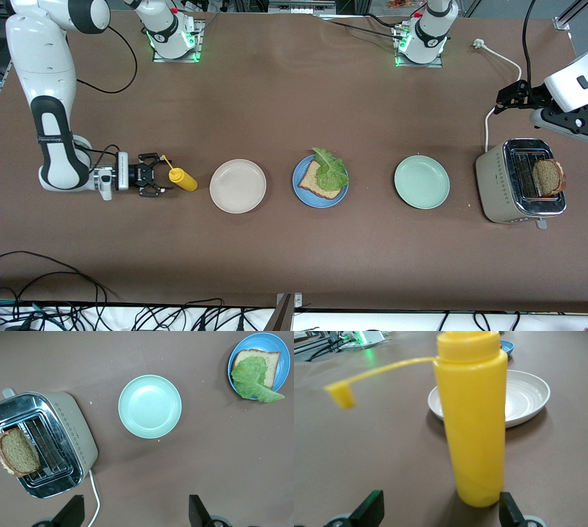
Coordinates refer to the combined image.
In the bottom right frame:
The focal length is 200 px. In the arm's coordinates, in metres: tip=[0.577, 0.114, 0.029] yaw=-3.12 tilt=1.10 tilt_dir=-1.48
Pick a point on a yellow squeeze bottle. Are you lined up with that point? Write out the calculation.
Yellow squeeze bottle: pixel (476, 428)
Where the gripper would land if lowered straight down: (449, 516)
Gap right in the picture ≈ 0.033 m
Gap up in the picture ≈ 0.004 m
Picture right, in the arm's axes = (cos(yaw), sin(yaw)) = (cos(-3.12), sin(-3.12)) = (-1.000, -0.022)
Picture up, in the arm's axes = (-sin(yaw), cos(yaw)) = (0.022, -1.000)
Move = gap right · picture right + gap up · picture up = 0.033 · (-1.000, -0.022) + 0.004 · (0.022, -1.000) = (-0.033, -0.005) m
New position = tip + move = (0.577, 0.114) + (-0.033, -0.005) = (0.544, 0.109) m
Distance to move = √((-0.033)² + (-0.005)²) = 0.033 m
Lined up (within 0.02 m)? 0.033 ≥ 0.02, so no
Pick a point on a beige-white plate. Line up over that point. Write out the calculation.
Beige-white plate: pixel (525, 398)
Where the gripper would land if lowered straight down: (449, 516)
Gap right in the picture ≈ 0.125 m
Gap up in the picture ≈ 0.191 m
Picture right, in the arm's axes = (cos(yaw), sin(yaw)) = (cos(-3.12), sin(-3.12)) = (-1.000, -0.022)
Picture up, in the arm's axes = (-sin(yaw), cos(yaw)) = (0.022, -1.000)
Move = gap right · picture right + gap up · picture up = 0.125 · (-1.000, -0.022) + 0.191 · (0.022, -1.000) = (-0.121, -0.194) m
New position = tip + move = (0.577, 0.114) + (-0.121, -0.194) = (0.456, -0.080) m
Distance to move = √((-0.121)² + (-0.194)²) = 0.229 m
Lined up before the move (within 0.02 m)? 0.229 ≥ 0.02, so no
